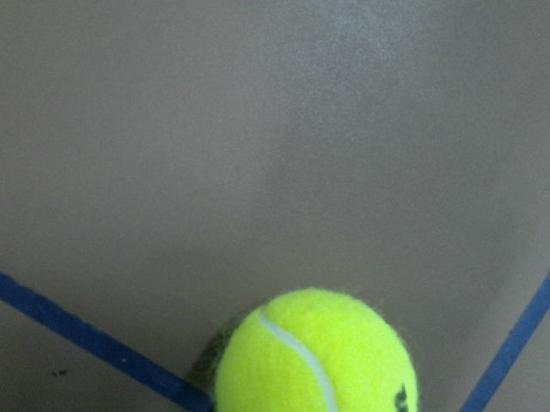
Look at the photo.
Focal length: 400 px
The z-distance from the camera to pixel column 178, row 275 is 16.0 cm.
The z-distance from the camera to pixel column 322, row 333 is 11.9 cm.
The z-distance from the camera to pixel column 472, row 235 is 17.3 cm.
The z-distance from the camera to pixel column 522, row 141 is 17.4 cm.
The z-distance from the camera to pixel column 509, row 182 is 17.4 cm.
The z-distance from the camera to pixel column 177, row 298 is 16.0 cm.
